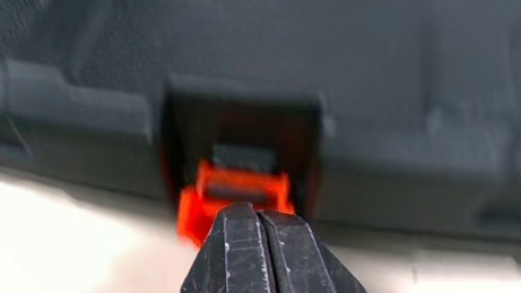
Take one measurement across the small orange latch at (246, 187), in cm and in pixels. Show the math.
Real span: about 2.8 cm
Endpoints: (178, 211), (285, 174)
Span in the image = sqrt((285 - 178)^2 + (211 - 174)^2) = 113 px
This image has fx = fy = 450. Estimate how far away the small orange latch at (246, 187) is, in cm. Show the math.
Depth = focal length * real span / span in the image = 450 * 2.8 / 113 = 11.2 cm
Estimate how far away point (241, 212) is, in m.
0.090
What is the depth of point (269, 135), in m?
0.104
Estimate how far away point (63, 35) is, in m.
0.113
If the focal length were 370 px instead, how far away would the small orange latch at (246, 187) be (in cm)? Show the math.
Depth = focal length * real span / span in the image = 370 * 2.8 / 113 = 9.2 cm
